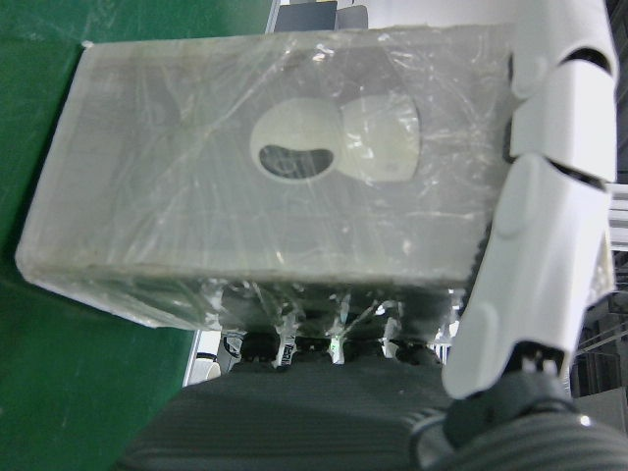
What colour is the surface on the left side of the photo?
It is dark green.
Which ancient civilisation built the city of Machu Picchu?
The Inca
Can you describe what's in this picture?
A robotic hand with white finger segments is at a pale box wrapped in clear plastic, with a green surface behind it.
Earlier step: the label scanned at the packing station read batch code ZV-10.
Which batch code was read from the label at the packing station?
ZV-10
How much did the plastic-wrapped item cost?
The photo doesn't show what it cost, so I can't tell.
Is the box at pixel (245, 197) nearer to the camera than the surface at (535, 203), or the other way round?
the surface at (535, 203)
